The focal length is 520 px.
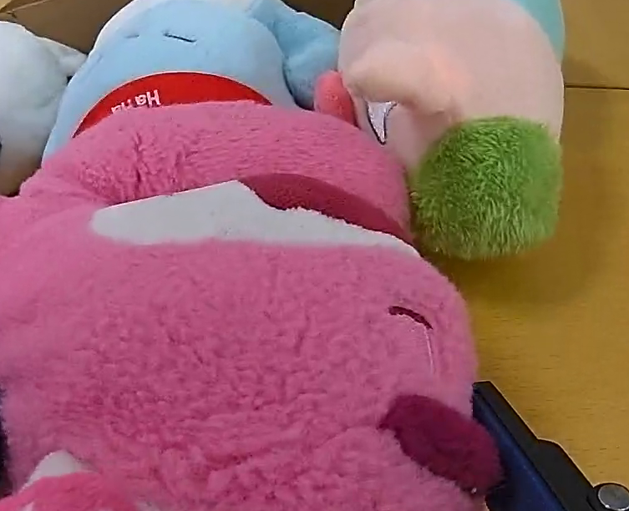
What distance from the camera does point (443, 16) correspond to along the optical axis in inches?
6.48

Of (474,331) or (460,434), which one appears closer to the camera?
(460,434)

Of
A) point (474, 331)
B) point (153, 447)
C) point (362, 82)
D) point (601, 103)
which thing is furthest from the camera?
point (601, 103)

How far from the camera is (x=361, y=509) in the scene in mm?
80

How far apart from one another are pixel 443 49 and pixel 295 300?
0.349ft

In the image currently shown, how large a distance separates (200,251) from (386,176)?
0.076m

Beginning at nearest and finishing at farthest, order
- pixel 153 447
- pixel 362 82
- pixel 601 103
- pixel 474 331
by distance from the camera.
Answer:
pixel 153 447 < pixel 362 82 < pixel 474 331 < pixel 601 103

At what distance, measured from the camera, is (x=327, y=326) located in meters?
0.096

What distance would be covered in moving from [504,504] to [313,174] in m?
0.099

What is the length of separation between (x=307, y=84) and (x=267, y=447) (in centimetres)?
16.9

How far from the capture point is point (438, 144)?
155 millimetres

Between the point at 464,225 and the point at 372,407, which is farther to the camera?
the point at 464,225

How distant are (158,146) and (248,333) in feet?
0.259

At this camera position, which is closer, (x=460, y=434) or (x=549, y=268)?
(x=460, y=434)

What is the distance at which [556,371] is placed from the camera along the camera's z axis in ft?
0.525

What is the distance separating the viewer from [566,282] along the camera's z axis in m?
0.181

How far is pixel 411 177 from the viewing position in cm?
16.5

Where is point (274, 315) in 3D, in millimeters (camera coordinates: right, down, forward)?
(-7, 11, 95)

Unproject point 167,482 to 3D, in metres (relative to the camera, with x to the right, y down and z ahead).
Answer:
(-0.024, 0.038, 0.078)

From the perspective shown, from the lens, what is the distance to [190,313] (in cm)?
9.3

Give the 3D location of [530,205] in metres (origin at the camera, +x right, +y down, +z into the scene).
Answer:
(0.068, -0.015, 0.151)

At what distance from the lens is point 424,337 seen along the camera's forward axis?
0.335ft

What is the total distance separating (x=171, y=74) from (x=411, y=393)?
0.147 meters
